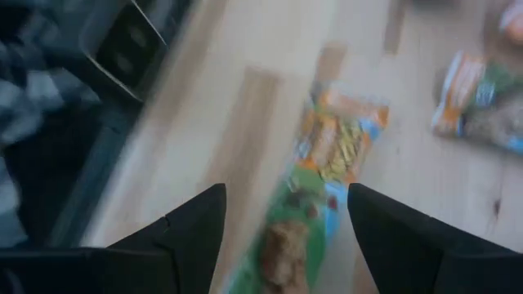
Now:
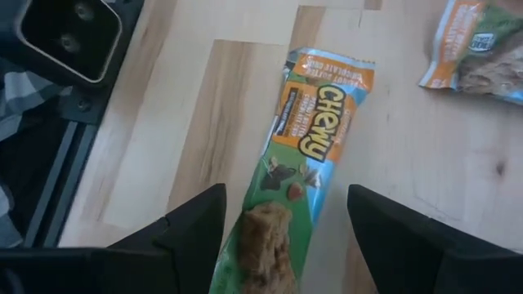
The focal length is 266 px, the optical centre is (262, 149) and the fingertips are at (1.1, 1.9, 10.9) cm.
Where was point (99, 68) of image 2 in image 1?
[136, 83]
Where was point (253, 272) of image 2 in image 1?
[271, 280]
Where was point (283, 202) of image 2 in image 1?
[302, 219]
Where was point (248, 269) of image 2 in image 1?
[266, 278]
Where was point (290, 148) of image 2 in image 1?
[312, 172]
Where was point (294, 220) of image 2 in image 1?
[311, 237]
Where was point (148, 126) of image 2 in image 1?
[180, 139]
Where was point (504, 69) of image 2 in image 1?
[502, 119]
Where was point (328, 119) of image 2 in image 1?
[346, 151]
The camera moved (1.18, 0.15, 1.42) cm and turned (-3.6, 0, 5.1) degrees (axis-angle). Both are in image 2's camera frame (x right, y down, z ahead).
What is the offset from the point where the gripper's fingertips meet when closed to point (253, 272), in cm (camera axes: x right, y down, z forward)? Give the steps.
Match in image 1: (271, 280)
Lens distortion: small
Corrected for the turn = (271, 280) rotated by (3.6, 0, -5.1) degrees = (281, 259)
Disparity in x = 281 - 253 = 28 px
Pixels from centre = 281 - 262 = 19 px
Depth = (focal length * move right - pixels from centre * move ahead) / disparity = (266 * 1.18 - 19 * 1.42) / 28 = (313.88 - 26.98) / 28 = 286.9 / 28 = 10.2 cm
Right of the camera = (x - centre x) * depth / focal length = (253 - 262) * 10.2 / 266 = -0.3 cm
Down from the camera = (y - centre y) * depth / focal length = (272 - 149) * 10.2 / 266 = 4.7 cm
From the fingertips = (right, down, depth) - fingertips = (-0.3, 4.7, 10.2) - (1.1, 1.9, 10.9) = (-1.4, 2.8, -0.7) cm
Between the fingers? no
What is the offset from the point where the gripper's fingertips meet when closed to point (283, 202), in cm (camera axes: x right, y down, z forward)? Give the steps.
Match in image 1: (302, 219)
Lens distortion: small
Corrected for the turn = (302, 219) rotated by (3.6, 0, -5.1) degrees = (307, 198)
Disparity in x = 307 - 283 = 24 px
Pixels from centre = 307 - 262 = 45 px
Depth = (focal length * move right - pixels from centre * move ahead) / disparity = (266 * 1.18 - 45 * 1.42) / 24 = (313.88 - 63.9) / 24 = 249.98 / 24 = 10.4 cm
Right of the camera = (x - centre x) * depth / focal length = (283 - 262) * 10.4 / 266 = 0.8 cm
Down from the camera = (y - centre y) * depth / focal length = (202 - 149) * 10.4 / 266 = 2.1 cm
From the fingertips = (right, down, depth) - fingertips = (0.8, 2.1, 10.4) - (1.1, 1.9, 10.9) = (-0.3, 0.2, -0.5) cm
Between the fingers? yes
